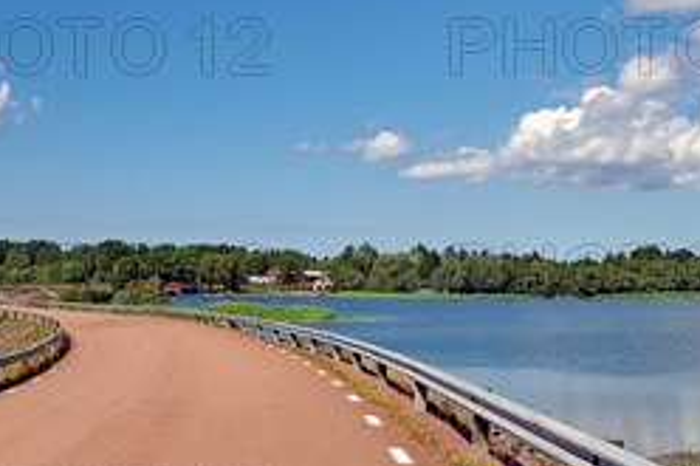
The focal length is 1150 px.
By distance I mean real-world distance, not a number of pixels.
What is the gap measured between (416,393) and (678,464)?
4.37 meters

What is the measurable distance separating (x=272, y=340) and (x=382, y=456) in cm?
2575

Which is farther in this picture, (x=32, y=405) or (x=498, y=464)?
(x=32, y=405)

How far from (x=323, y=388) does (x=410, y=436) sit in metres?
6.63

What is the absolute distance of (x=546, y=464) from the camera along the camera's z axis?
1385 cm

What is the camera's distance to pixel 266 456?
1286cm

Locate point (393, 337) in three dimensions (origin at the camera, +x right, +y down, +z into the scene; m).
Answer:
(2.24, 5.77, 65.76)

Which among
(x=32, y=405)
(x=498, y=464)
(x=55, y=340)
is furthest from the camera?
(x=55, y=340)

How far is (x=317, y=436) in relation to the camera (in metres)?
14.7

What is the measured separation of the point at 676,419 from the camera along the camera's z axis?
3010 centimetres

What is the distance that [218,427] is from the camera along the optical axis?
15.4 metres

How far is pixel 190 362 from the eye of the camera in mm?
27404

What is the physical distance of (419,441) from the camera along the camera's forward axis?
47.4ft

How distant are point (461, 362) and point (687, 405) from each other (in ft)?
44.6

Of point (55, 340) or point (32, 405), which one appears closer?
point (32, 405)

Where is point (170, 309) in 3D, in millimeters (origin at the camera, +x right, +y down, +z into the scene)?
(-9405, 4071, 60097)

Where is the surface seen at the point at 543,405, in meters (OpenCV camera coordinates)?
(4.60, 4.18, 29.86)

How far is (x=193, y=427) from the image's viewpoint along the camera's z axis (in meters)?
15.3

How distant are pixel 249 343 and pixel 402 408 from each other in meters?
19.3

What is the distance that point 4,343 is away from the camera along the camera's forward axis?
4387cm

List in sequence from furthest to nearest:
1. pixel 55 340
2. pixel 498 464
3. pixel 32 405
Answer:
1. pixel 55 340
2. pixel 32 405
3. pixel 498 464

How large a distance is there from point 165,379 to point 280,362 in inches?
225

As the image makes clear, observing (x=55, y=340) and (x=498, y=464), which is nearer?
(x=498, y=464)
